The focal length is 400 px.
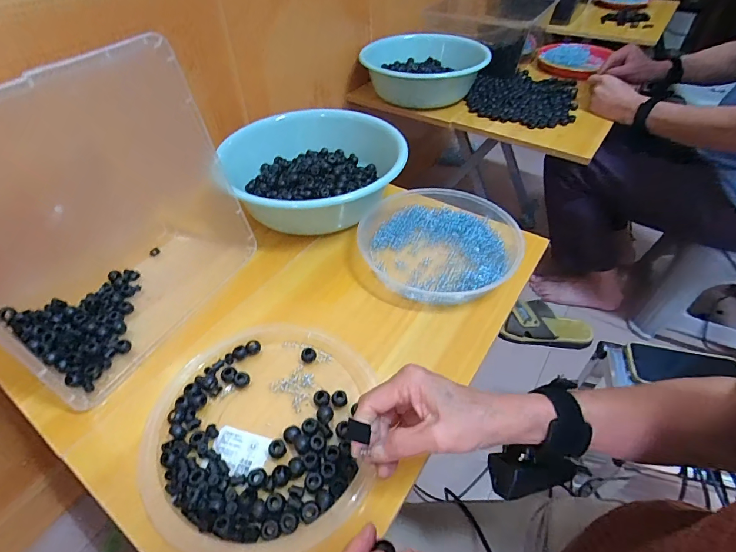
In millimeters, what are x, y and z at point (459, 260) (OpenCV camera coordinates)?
(130, -22, 578)

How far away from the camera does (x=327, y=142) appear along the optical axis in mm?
740

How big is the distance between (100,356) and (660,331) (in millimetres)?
1198

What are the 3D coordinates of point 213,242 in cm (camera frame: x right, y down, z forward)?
(-24.0, -5.2, 61.3)

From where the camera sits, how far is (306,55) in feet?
2.902

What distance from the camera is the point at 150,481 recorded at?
37.0 cm

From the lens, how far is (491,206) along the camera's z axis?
2.012 ft

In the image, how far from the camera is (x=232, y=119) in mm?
752

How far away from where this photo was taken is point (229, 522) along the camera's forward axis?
344mm

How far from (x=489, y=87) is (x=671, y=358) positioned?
69.0cm

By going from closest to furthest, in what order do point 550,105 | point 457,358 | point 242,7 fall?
1. point 457,358
2. point 242,7
3. point 550,105

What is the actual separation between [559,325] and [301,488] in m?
0.889

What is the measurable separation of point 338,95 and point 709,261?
37.35 inches

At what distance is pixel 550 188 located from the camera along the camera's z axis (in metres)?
0.959

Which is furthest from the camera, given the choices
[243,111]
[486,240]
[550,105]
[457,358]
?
[550,105]

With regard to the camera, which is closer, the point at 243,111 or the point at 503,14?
the point at 243,111

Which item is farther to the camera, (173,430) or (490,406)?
(173,430)

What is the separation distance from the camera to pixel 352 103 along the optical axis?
1.019 metres

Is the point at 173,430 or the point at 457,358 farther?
the point at 457,358

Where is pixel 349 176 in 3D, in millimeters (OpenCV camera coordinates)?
(-32, -172, 686)

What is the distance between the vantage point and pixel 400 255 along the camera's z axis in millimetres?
596

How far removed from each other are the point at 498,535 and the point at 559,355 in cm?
68.7

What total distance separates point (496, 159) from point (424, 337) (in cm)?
121.8
